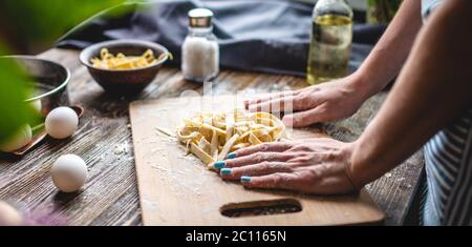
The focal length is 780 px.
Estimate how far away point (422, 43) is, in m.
0.788
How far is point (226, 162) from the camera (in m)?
0.955
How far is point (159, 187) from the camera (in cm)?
93.3
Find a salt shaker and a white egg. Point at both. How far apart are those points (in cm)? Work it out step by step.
Salt shaker: at (200, 47), depth ≈ 123.4 cm
White egg: at (68, 172), depth ≈ 91.6 cm
Difference across the image ≈ 22.7 cm
Depth difference = 123.4 - 91.6 = 31.8 cm
Straight-line distance = sqrt(difference across the image^2 + depth difference^2) = sqrt(22.7^2 + 31.8^2) = 39.1 cm
